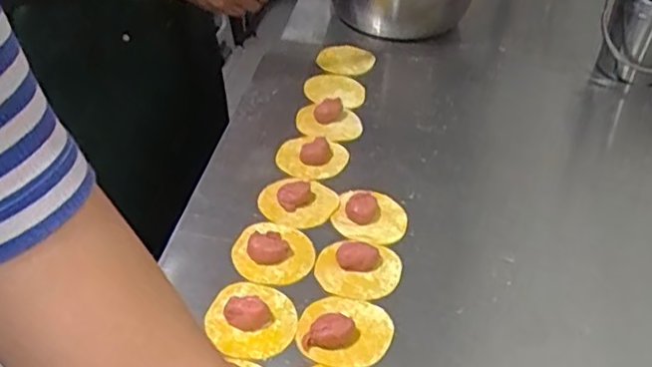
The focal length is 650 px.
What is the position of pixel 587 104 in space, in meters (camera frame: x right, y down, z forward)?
(0.402, -0.122, 0.997)

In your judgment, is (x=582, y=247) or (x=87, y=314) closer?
(x=87, y=314)

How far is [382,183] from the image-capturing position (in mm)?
792

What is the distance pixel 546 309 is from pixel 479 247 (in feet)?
0.342

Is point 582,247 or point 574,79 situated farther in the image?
point 574,79

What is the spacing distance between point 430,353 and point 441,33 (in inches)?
25.63

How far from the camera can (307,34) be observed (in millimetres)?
1061

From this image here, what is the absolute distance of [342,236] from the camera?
692mm

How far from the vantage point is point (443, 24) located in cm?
107.5

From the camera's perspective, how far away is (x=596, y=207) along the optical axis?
754mm

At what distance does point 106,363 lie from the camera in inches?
9.61

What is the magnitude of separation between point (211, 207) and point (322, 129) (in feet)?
0.636

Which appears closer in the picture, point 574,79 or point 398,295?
point 398,295

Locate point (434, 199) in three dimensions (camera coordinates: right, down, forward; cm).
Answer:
(12.7, 1.9, 76.5)

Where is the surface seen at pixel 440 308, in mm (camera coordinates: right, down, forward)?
(110, 120, 624)

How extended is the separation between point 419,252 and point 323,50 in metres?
0.431

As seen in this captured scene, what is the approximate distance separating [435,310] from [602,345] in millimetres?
159

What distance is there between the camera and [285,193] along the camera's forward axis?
2.396ft

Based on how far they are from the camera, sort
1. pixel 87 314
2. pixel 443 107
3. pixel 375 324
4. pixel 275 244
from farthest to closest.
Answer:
1. pixel 443 107
2. pixel 275 244
3. pixel 375 324
4. pixel 87 314

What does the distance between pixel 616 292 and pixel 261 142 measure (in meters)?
0.441

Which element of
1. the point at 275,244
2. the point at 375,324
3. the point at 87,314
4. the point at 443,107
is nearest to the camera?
the point at 87,314

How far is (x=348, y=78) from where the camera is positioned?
0.948m

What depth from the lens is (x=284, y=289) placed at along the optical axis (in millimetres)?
632
